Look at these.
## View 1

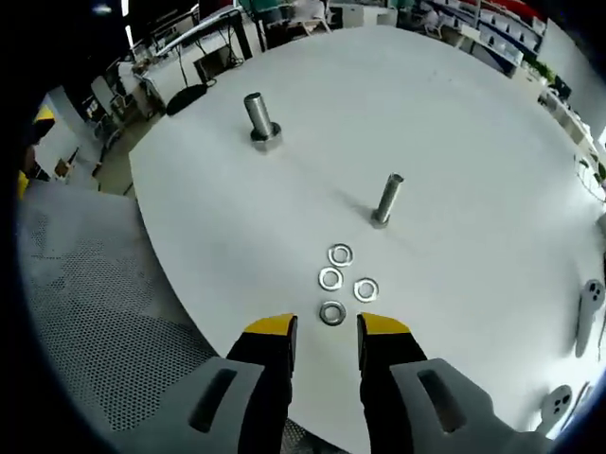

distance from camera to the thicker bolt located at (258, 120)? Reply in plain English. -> Maybe 173 mm.
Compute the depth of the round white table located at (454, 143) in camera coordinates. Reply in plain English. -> Around 192 mm.
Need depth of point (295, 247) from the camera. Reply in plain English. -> 158 mm, roughly.
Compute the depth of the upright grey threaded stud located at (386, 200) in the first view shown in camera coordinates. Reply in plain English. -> Estimated at 129 mm.
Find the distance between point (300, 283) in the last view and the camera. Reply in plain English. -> That's 147 mm.
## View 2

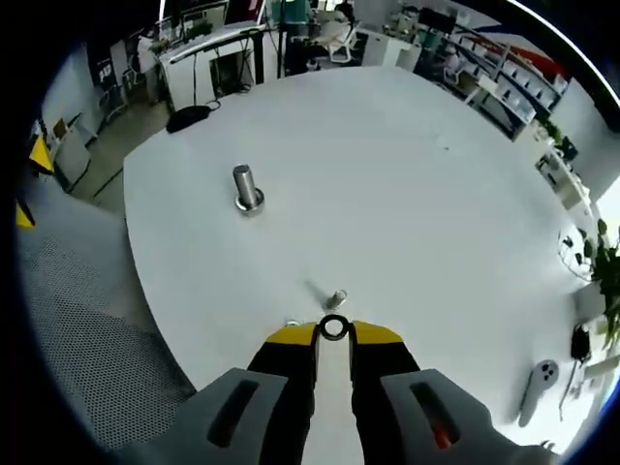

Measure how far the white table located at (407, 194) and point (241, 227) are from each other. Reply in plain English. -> approx 238 mm
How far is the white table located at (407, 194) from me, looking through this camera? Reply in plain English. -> 290 mm.
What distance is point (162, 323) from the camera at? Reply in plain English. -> Roughly 165 mm.
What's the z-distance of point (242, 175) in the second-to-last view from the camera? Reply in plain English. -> Around 194 mm.
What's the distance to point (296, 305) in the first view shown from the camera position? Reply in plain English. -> 140 mm or so.
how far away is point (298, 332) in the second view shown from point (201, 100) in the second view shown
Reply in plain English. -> Around 2254 mm.
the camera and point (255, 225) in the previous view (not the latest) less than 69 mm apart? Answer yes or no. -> No.
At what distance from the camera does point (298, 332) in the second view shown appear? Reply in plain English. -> Roughly 91 mm from the viewpoint.
